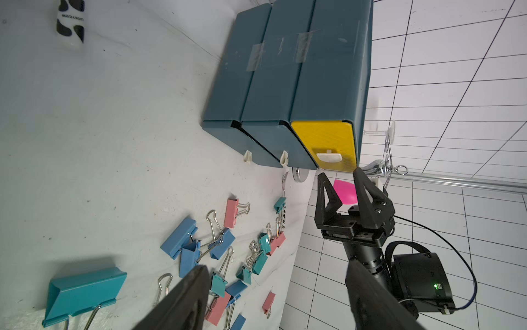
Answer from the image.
what's the in-plane offset to the teal binder clip at pixel x=79, y=293 from the tool tip's line
Report lengths in millimeters. Use signs: + is right and up. [-177, -86]
Sideways move to line up with the blue clip at pixel x=178, y=238, please. Report lengths in millimeters. Count right as positive. -134
How far must the jaws travel forward to reach the level of the teal binder clip at pixel x=79, y=293 (millimeters)? 40
Along the approach direction, how far is the blue clip at pixel x=178, y=238 past the fingertips (millimeters)? 129
